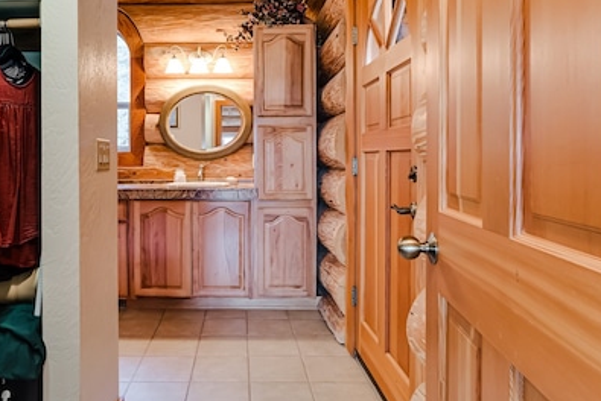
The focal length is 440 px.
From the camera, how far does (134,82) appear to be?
3.54 meters

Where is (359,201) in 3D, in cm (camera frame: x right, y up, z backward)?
(31, 0, -256)

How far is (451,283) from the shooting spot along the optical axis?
91 centimetres

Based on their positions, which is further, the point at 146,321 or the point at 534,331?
the point at 146,321

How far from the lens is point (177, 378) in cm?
228

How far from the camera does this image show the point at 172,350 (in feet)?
8.59

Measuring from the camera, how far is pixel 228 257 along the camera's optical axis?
325cm

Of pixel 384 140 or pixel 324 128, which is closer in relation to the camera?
pixel 384 140

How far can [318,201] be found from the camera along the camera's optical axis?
3.39 meters

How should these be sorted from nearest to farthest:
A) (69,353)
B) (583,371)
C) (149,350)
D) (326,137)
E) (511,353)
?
(583,371) → (511,353) → (69,353) → (149,350) → (326,137)

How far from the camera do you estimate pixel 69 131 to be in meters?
1.29

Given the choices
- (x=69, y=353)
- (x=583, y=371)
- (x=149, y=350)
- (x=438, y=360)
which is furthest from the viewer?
(x=149, y=350)

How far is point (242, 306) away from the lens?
3.35 metres

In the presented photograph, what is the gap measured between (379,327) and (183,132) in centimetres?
233

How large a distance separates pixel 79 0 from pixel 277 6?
220 centimetres

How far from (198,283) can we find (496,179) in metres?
2.79

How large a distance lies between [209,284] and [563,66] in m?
2.95

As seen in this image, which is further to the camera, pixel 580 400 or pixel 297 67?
pixel 297 67

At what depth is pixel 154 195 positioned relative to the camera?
3122 millimetres

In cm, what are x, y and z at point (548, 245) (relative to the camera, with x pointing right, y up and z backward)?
(30, -5, -61)

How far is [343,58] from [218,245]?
1.57 metres

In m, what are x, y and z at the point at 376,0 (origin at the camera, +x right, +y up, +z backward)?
(0.36, 0.99, -2.21)

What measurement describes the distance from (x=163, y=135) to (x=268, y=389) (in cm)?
230
